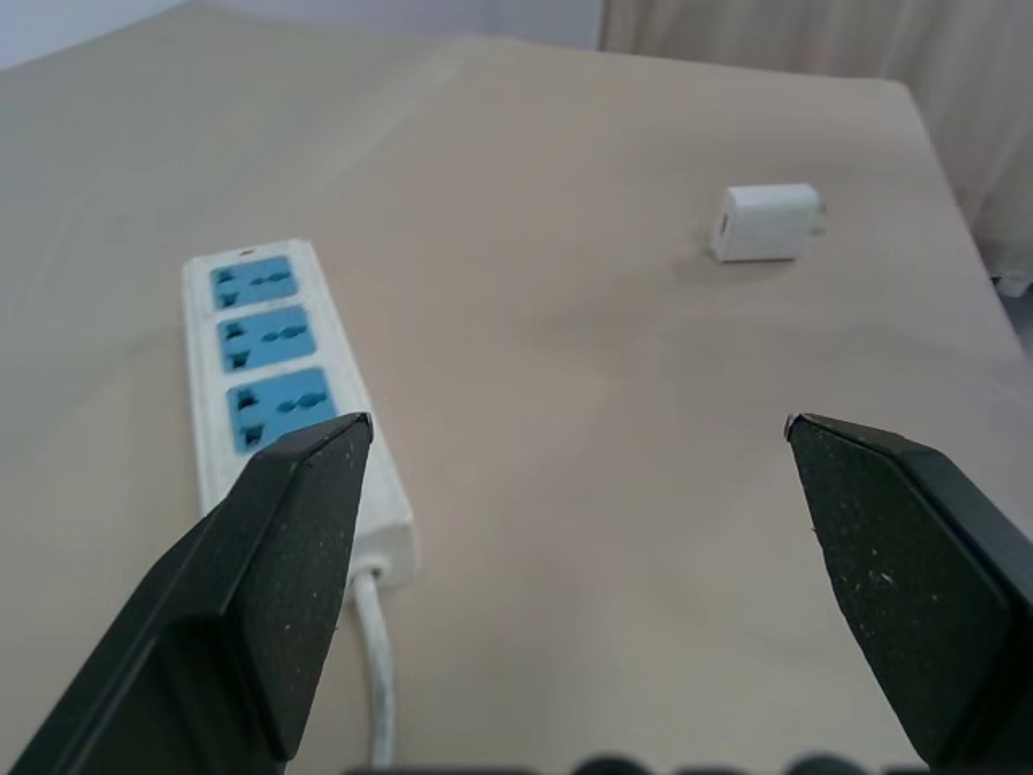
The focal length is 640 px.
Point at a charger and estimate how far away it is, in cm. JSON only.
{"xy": [765, 222], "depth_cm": 32.9}
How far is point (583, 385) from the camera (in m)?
0.278
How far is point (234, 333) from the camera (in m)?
0.240
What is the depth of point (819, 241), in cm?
36.6
